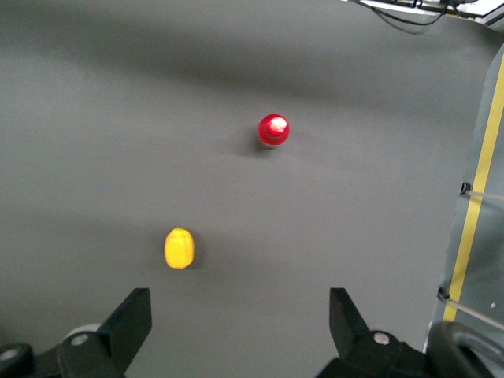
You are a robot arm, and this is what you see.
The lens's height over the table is 602 millimetres.
